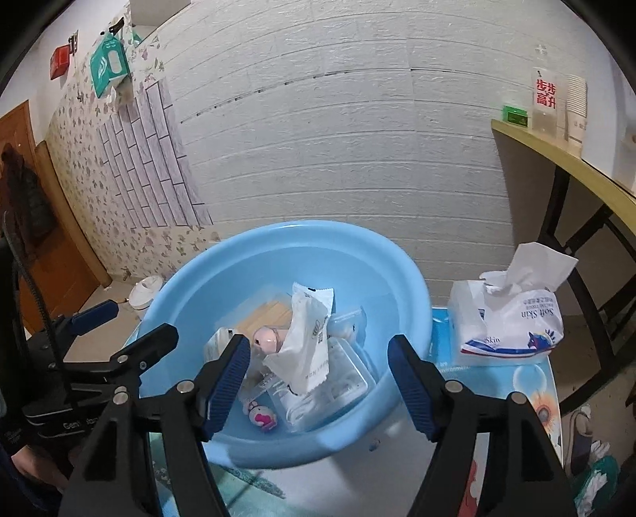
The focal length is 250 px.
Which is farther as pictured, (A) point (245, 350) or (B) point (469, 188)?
(B) point (469, 188)

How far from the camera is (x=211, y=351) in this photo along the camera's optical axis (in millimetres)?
206

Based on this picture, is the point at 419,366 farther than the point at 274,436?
No

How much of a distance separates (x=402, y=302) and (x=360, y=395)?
80 mm

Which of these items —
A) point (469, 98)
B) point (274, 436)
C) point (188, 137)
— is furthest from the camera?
point (188, 137)

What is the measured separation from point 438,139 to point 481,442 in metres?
0.576

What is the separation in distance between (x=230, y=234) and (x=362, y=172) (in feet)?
1.711

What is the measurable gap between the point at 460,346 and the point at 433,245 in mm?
522

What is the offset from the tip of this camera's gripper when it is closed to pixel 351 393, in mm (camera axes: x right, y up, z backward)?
(22, -47, -25)

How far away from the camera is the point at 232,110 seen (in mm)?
529

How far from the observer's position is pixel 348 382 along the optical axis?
16.0 centimetres

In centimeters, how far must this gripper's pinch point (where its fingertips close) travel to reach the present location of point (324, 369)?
3.1

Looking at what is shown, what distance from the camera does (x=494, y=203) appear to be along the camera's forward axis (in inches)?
19.70

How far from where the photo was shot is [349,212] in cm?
66.2

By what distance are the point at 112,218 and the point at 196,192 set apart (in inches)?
32.58

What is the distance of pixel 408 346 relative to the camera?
0.098m

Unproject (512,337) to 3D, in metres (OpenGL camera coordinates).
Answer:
(0.182, -0.060, -0.170)

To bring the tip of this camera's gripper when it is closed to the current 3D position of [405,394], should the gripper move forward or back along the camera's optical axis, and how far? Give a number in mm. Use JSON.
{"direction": "back", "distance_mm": 44}

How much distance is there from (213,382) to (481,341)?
21.3cm

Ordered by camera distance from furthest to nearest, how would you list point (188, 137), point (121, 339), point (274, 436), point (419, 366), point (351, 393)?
point (121, 339), point (188, 137), point (274, 436), point (351, 393), point (419, 366)

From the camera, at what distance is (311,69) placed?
16.51 inches

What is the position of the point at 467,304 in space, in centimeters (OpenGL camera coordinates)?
(14.0, -2.9, -19.7)

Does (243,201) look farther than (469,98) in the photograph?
Yes

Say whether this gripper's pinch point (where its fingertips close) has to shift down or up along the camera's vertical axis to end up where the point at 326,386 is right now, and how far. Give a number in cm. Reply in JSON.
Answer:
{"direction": "down", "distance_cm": 4.7}

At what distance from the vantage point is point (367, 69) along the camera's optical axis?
0.391m

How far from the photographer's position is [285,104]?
19.51 inches

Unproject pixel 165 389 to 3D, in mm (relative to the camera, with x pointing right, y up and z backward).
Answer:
(-121, -92, -149)
